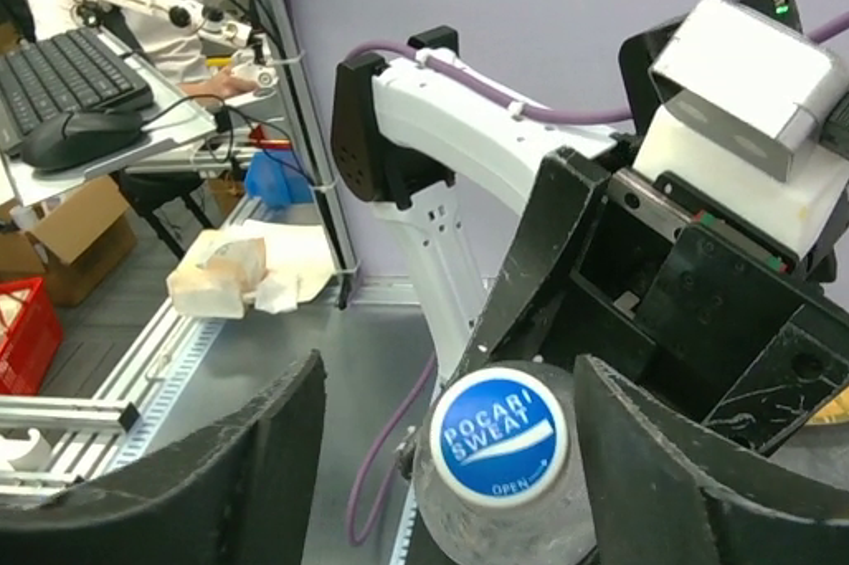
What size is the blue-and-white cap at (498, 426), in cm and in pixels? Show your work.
Actual size ≈ 2.9 cm
Edge pixels: (498, 367), (498, 508)
Size in the image = 508 − 367 = 141 px
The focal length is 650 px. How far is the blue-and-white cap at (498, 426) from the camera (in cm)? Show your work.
Distance = focal length × actual size ÷ size in the image = 650 × 2.9 ÷ 141 = 13.4 cm
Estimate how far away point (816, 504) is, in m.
0.07
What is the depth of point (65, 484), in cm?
73.5
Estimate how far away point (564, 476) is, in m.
0.13
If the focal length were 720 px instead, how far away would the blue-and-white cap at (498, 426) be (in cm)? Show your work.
Distance = focal length × actual size ÷ size in the image = 720 × 2.9 ÷ 141 = 14.8 cm
